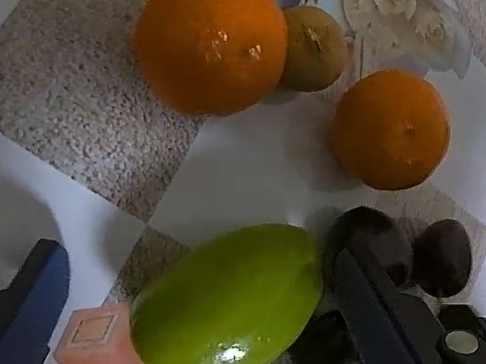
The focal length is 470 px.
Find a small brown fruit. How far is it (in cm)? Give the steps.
Position in the image: (314, 62)
Endpoints: (312, 90), (317, 7)
Apparent size = √((317 − 312)² + (90 − 7)²) = 83 px
Real size ≈ 2.4 cm
Depth = focal length × real size / apparent size = 470 × 2.4 / 83 = 13.6 cm
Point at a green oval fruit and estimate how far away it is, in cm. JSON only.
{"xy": [238, 299], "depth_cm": 10.4}
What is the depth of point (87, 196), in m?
0.125
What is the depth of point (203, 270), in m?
0.107
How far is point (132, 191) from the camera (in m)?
0.129
